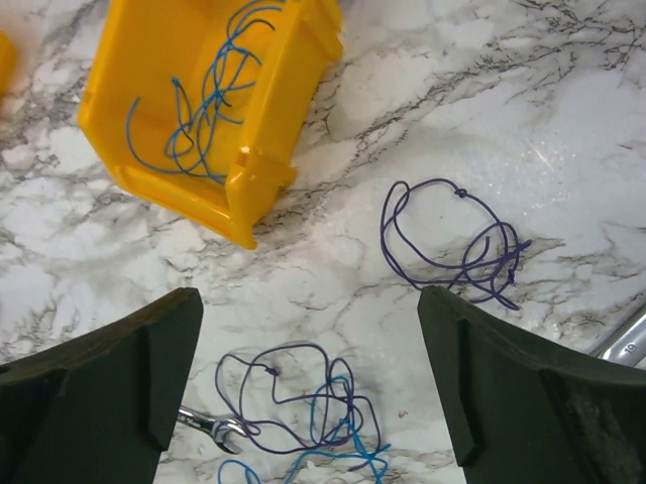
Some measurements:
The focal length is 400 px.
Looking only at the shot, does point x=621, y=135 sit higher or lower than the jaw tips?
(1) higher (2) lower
(1)
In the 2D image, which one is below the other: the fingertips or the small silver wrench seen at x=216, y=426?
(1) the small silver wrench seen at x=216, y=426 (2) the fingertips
(1)
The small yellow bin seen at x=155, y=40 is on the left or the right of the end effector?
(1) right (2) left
(2)
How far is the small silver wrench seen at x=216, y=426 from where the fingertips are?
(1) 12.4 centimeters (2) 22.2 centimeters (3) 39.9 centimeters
(2)
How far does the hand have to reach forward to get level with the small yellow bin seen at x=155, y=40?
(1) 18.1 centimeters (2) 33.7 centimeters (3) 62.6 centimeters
(1)
